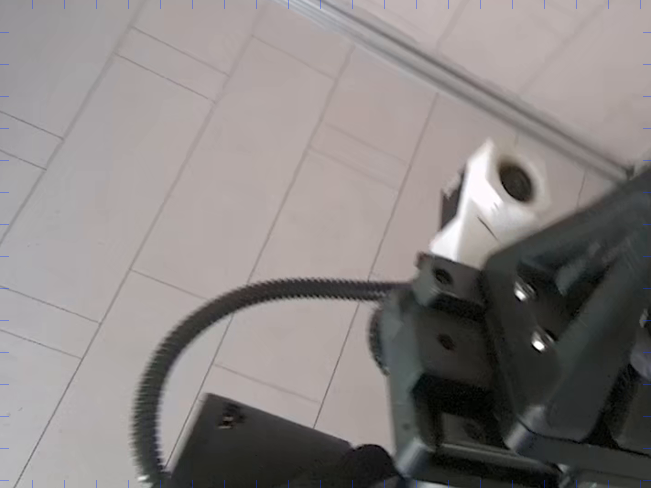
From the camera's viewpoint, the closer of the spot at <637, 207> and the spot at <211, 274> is the spot at <637, 207>.
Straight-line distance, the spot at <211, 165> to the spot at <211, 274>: 12.3 cm.
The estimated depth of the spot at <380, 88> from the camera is 83.4 cm.
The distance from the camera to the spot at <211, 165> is 79.6 cm.
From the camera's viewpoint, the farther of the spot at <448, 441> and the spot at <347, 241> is the spot at <347, 241>.
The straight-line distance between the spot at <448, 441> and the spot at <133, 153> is 67.8 cm.
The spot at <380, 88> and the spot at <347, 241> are 20.2 cm apart.
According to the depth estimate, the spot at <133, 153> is 79.0 cm from the camera.
